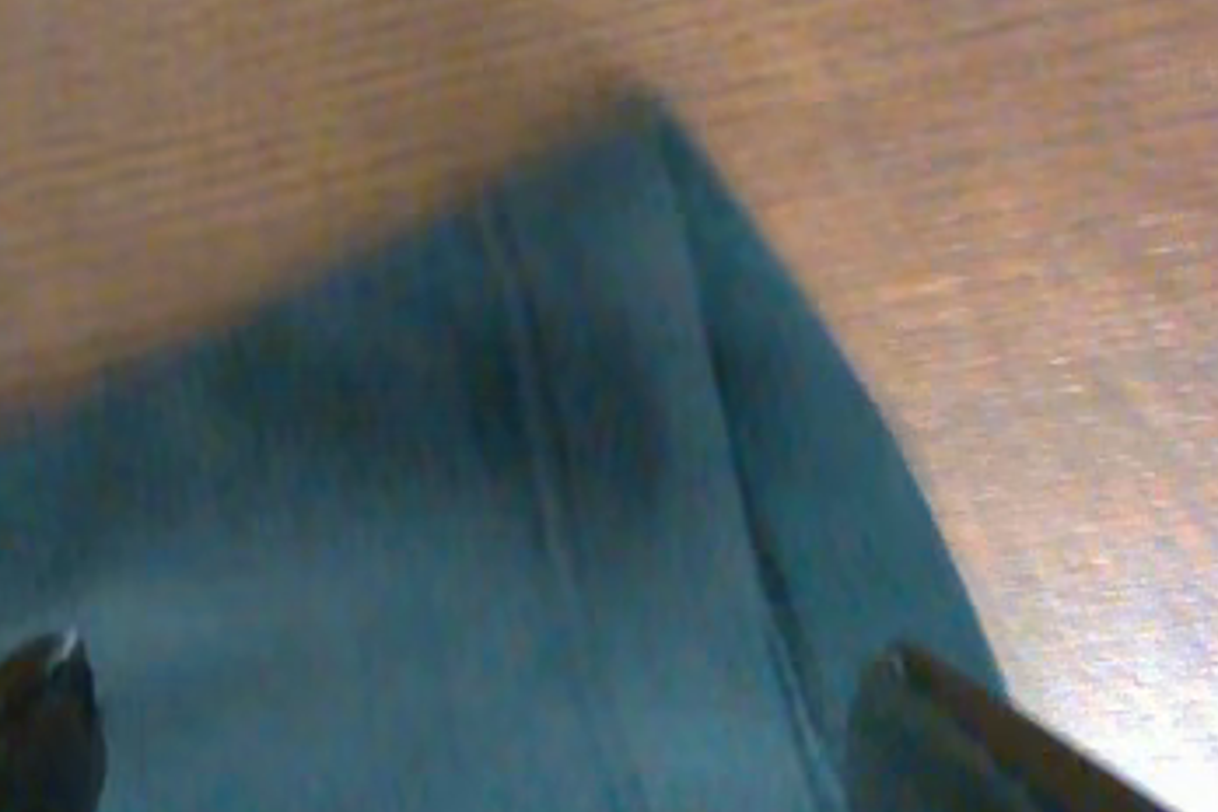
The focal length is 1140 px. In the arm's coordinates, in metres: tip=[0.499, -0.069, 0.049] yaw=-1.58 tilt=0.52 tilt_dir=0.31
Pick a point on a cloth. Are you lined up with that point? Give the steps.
Cloth: at (477, 544)
Going straight down, the gripper lands at: (551, 571)
Gap right in the image: about -0.009 m
Gap up in the image: about 0.004 m
Image right, in the arm's axes = (cos(yaw), sin(yaw)) = (cos(-1.58), sin(-1.58)) = (-0.009, -1.000)
Image up, in the arm's axes = (-sin(yaw), cos(yaw)) = (1.000, -0.009)
Move = gap right * image right + gap up * image up = -0.009 * (-0.009, -1.000) + 0.004 * (1.000, -0.009) = (0.004, 0.009) m
Target = tip + move = (0.499, -0.069) + (0.004, 0.009) = (0.503, -0.060) m
Length of the move = sqrt(0.004^2 + 0.009^2) = 0.010 m
Lined up (within 0.02 m)? 0.010 < 0.02, so yes
